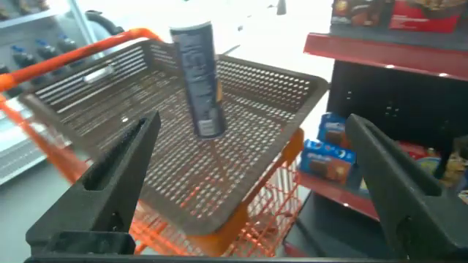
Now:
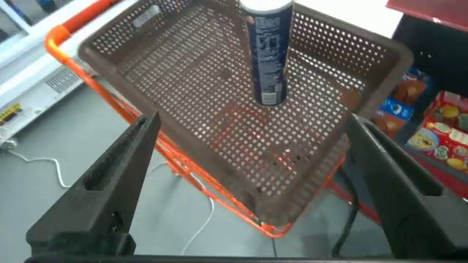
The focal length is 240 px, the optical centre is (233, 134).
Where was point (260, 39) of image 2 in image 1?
[186, 57]
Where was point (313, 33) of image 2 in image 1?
[246, 78]
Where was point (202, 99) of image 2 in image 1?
hidden
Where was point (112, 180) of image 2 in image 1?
on the gripper
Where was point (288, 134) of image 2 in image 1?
[227, 162]
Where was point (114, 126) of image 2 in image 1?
hidden
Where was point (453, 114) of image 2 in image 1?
hidden
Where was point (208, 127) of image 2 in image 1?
hidden
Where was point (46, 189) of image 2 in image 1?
out of view
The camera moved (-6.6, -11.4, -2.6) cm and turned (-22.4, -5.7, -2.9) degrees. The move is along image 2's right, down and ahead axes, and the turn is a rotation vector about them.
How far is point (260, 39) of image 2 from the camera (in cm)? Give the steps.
Same point in image 1: (186, 57)
Lens distortion: small
Without the rotation = (186, 57) rotated by (22.4, 5.7, 2.9) degrees = (210, -69)
Parallax in y = -69 - 39 = -108 px
Pixels from centre = -69 - 134 = -203 px
Depth = (focal length · move down - pixels from centre · move ahead) / parallax = (240 · (-11.4) - (-203) · (-2.6)) / (-108) = (-2736 - 527.8) / (-108) = -3263.8 / (-108) = 30.2 cm
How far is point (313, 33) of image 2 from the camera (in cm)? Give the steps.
Same point in image 1: (246, 78)
Lens distortion: small
Without the rotation = (246, 78) rotated by (22.4, 5.7, 2.9) degrees = (282, -37)
Parallax in y = -37 - 33 = -70 px
Pixels from centre = -37 - 134 = -171 px
Depth = (focal length · move down - pixels from centre · move ahead) / parallax = (240 · (-11.4) - (-171) · (-2.6)) / (-70) = (-2736 - 444.6) / (-70) = -3180.6 / (-70) = 45.4 cm
